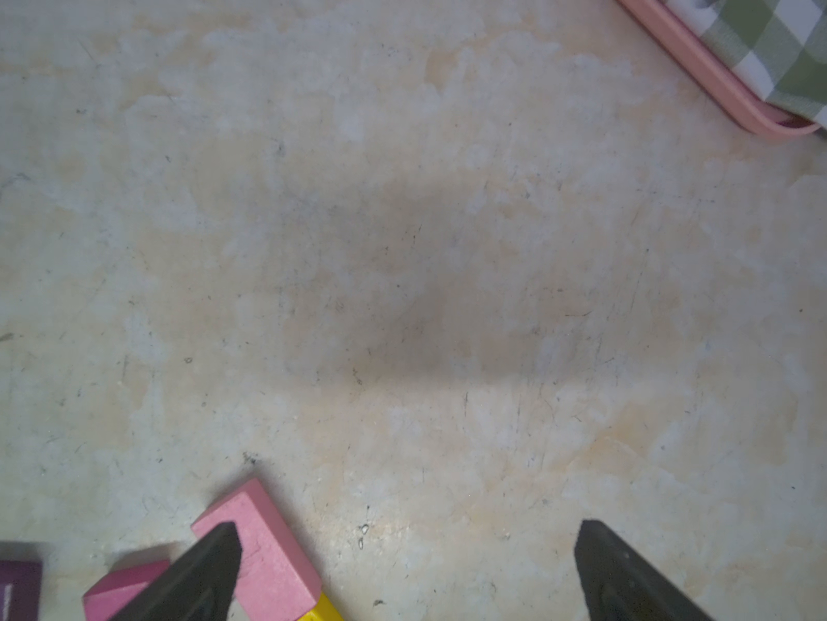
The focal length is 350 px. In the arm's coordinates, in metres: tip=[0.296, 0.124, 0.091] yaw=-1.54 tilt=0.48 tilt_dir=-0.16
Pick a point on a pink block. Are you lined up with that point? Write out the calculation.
Pink block: pixel (278, 585)
Going straight down, the gripper lands at: (399, 435)
Gap right in the picture ≈ -0.054 m
Gap up in the picture ≈ -0.057 m
Picture right, in the arm's axes = (cos(yaw), sin(yaw)) = (cos(-1.54), sin(-1.54)) = (0.031, -1.000)
Picture up, in the arm's axes = (-sin(yaw), cos(yaw)) = (1.000, 0.031)
Move = gap right * picture right + gap up * picture up = -0.054 * (0.031, -1.000) + (-0.057) * (1.000, 0.031) = (-0.059, 0.052) m
Target = tip + move = (0.296, 0.124) + (-0.059, 0.052) = (0.237, 0.176) m
Distance to move = sqrt((-0.059)^2 + 0.052^2) = 0.079 m
Lined up (within 0.02 m)? 0.079 >= 0.02, so no
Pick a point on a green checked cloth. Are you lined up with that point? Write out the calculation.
Green checked cloth: pixel (823, 57)
Going straight down, the gripper lands at: (399, 435)
Gap right in the picture ≈ 0.216 m
Gap up in the picture ≈ 0.181 m
Picture right, in the arm's axes = (cos(yaw), sin(yaw)) = (cos(-1.54), sin(-1.54)) = (0.031, -1.000)
Picture up, in the arm's axes = (-sin(yaw), cos(yaw)) = (1.000, 0.031)
Move = gap right * picture right + gap up * picture up = 0.216 * (0.031, -1.000) + 0.181 * (1.000, 0.031) = (0.188, -0.210) m
Target = tip + move = (0.296, 0.124) + (0.188, -0.210) = (0.484, -0.086) m
Distance to move = sqrt(0.188^2 + (-0.210)^2) = 0.282 m
Lined up (within 0.02 m)? 0.282 >= 0.02, so no
